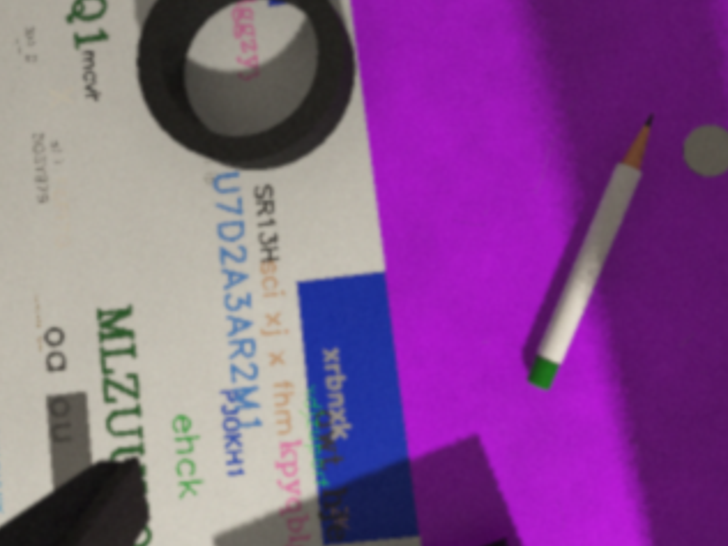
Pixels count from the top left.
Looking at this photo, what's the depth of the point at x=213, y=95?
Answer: 39.3 centimetres
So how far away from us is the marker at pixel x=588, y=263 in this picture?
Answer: 33.4 centimetres
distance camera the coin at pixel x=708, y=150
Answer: 33.3 centimetres
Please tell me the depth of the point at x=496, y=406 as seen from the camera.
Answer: 35.4 centimetres
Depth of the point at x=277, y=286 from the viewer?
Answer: 38.1 centimetres
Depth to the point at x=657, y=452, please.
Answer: 33.6 centimetres
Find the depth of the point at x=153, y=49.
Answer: 37.4 centimetres
